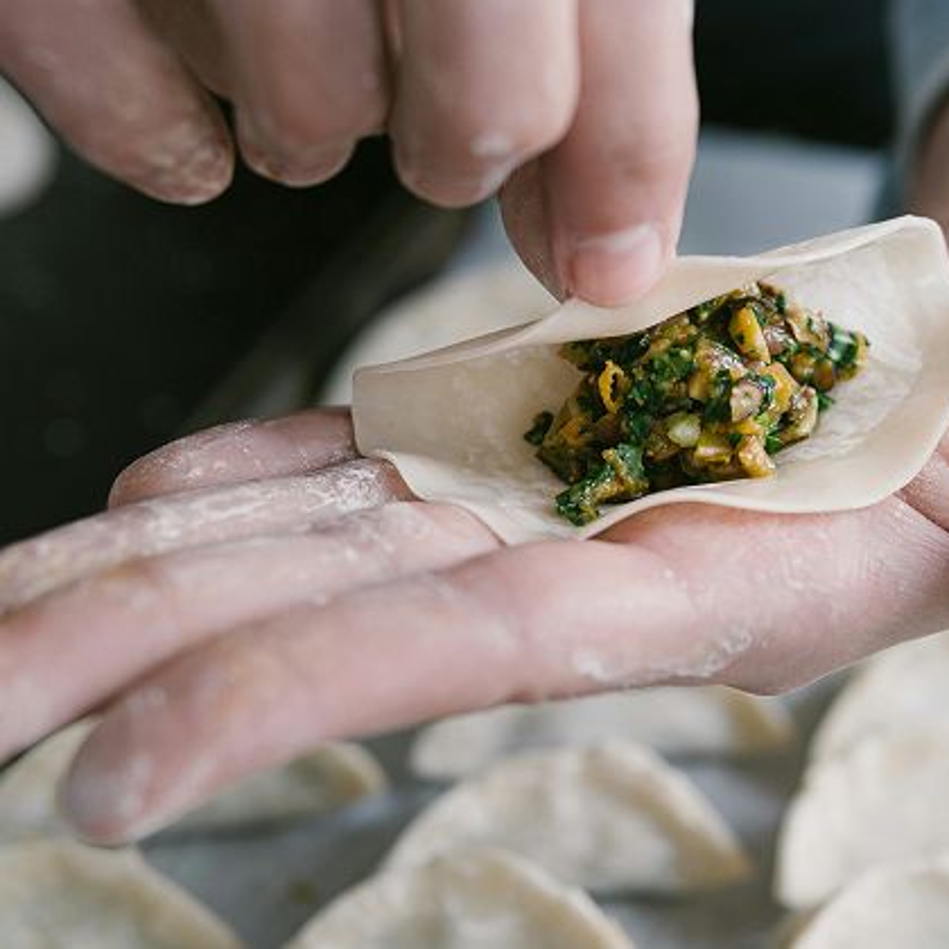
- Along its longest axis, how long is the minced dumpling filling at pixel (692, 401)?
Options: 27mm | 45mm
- 45mm
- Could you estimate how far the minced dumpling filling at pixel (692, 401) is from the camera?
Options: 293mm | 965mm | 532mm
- 293mm
